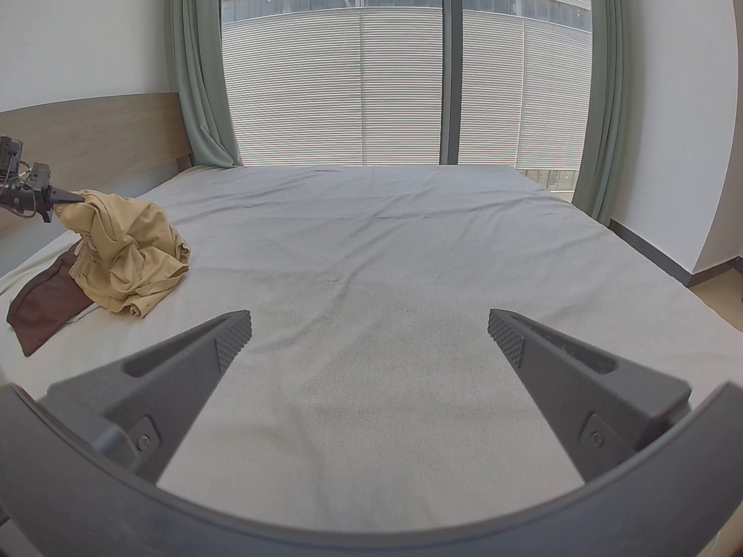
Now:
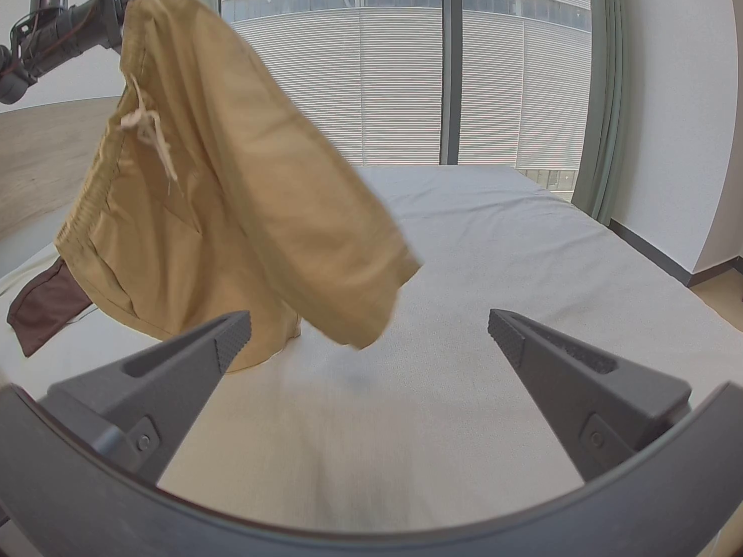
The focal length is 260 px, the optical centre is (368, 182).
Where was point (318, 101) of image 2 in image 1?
[318, 101]
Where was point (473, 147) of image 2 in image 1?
[473, 147]
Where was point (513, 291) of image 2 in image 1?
[512, 291]
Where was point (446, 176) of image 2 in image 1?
[446, 176]
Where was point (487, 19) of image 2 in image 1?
[488, 19]
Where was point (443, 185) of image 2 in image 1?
[443, 185]
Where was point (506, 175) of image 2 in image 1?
[506, 175]
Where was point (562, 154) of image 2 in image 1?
[562, 154]
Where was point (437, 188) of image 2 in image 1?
[436, 187]
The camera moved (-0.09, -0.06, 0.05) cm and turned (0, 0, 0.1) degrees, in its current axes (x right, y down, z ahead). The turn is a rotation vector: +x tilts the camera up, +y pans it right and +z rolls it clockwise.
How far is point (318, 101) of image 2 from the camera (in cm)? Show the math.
Match in image 1: (318, 101)
Lens distortion: small
With the camera's turn undone = (318, 101) rotated by (0, 0, -0.1) degrees = (318, 101)
Parallax in x = 318 − 318 = 0 px, too small to triangulate
Depth ≈ 149.6 cm
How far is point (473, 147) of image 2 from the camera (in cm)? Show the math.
Match in image 1: (473, 147)
Lens distortion: small
With the camera's turn undone = (473, 147) rotated by (0, 0, -0.1) degrees = (473, 147)
Parallax in x = 473 − 473 = 0 px, too small to triangulate
Depth ≈ 147.0 cm
